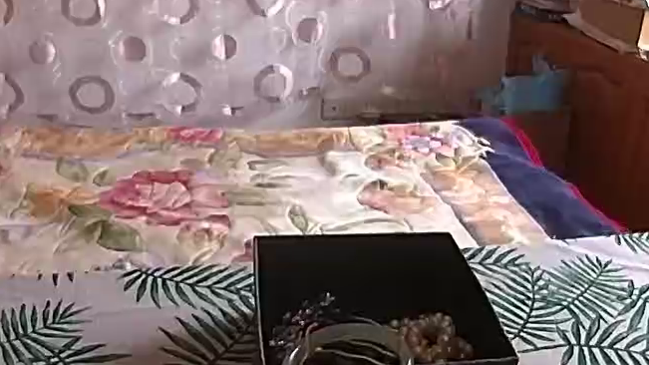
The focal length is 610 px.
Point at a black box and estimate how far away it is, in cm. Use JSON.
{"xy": [378, 275], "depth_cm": 38.8}
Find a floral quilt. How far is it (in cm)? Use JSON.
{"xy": [13, 198], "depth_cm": 115.6}
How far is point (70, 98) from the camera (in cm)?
208.5
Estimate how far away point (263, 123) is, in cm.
225.4
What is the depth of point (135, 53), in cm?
205.2
